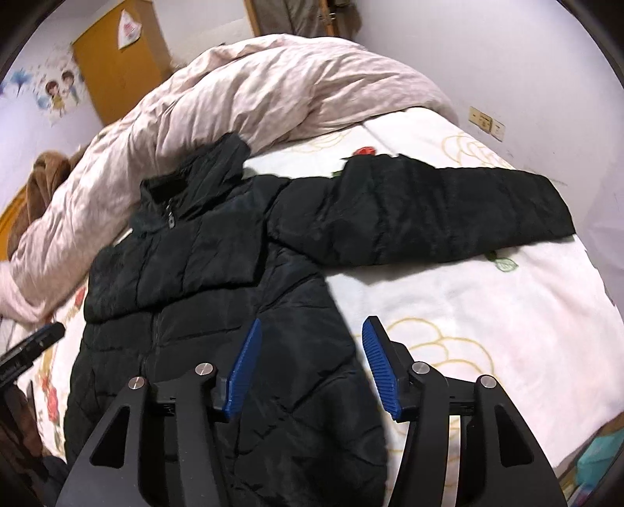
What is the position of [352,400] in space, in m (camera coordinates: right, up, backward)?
(0.032, -0.105, -0.161)

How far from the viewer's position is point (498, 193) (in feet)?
0.786

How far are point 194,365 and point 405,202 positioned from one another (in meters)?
0.292

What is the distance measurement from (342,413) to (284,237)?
0.684ft

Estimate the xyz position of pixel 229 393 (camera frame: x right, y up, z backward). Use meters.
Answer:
(-0.026, -0.042, -0.067)

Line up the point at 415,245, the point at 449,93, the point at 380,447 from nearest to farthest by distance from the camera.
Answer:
the point at 380,447 < the point at 415,245 < the point at 449,93

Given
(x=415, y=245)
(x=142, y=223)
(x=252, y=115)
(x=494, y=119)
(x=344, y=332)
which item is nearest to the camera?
(x=344, y=332)

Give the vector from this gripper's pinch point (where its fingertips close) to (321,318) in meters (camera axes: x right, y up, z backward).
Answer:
(0.009, -0.016, -0.093)

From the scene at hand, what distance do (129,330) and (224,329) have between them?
0.605 ft

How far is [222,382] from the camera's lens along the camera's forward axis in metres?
0.070

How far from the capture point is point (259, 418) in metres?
0.179

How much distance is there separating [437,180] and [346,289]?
0.187 metres

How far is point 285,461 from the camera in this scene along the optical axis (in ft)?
0.482

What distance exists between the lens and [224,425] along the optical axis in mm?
180

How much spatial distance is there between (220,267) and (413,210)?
23.5 centimetres

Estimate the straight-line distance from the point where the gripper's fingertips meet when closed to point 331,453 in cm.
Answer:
10.8

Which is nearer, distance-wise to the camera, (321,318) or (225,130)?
(321,318)

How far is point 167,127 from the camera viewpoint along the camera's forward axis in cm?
46.0

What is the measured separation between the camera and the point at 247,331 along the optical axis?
10.2cm

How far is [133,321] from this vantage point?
0.282m

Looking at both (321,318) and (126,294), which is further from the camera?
(126,294)

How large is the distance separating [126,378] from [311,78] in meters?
0.649

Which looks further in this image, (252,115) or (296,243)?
(252,115)

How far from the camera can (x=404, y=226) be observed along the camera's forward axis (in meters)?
0.242

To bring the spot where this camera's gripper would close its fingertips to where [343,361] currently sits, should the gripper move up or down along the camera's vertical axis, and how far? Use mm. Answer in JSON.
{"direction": "down", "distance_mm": 45}

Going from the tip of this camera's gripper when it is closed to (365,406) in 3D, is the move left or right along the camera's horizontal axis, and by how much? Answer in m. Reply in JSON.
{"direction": "right", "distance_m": 0.040}

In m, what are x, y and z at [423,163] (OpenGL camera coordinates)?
(0.151, 0.133, -0.278)
